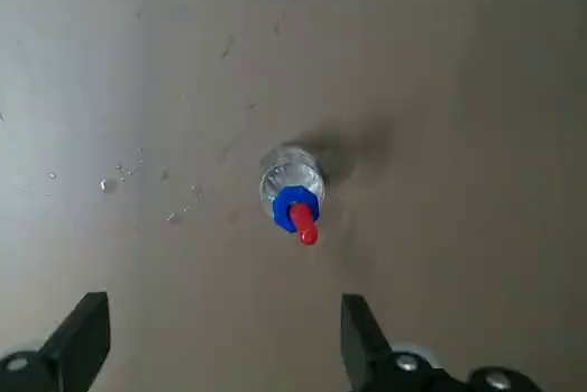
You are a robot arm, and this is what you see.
Input: How far in the gripper's pointing direction does the dropper bottle @ 292,194 lie beyond the fingertips? I need it in millimetres.
Output: 172
Input: How far left/right must the TCP travel to sit in line with the dropper bottle @ 292,194? I need it in millimetres. Count left as positive.
Output: -38
